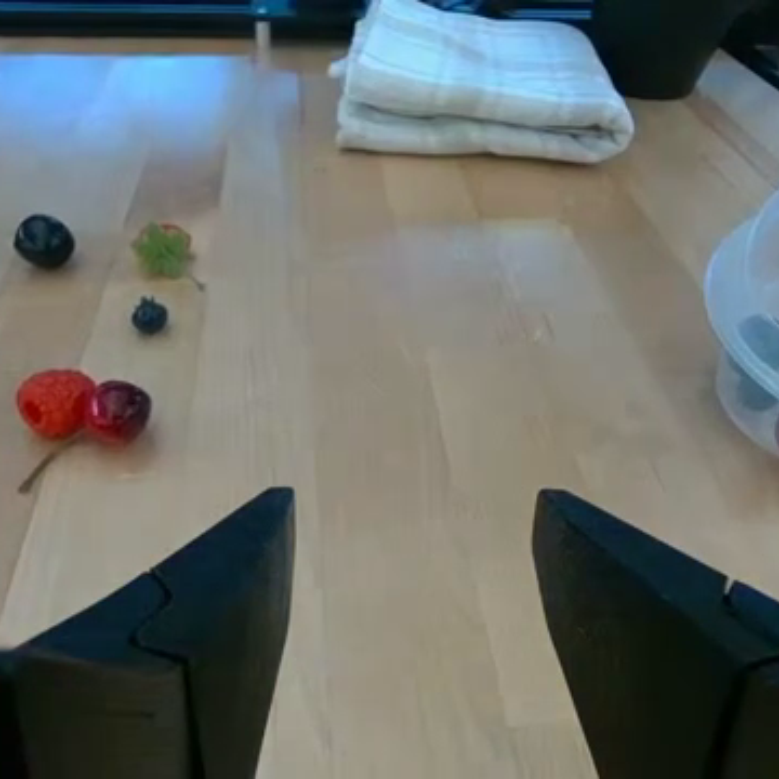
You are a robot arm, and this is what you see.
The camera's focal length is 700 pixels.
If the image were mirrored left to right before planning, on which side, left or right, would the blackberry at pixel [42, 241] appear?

right

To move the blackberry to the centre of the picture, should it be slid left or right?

right

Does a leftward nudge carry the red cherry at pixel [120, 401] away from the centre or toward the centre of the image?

away from the centre

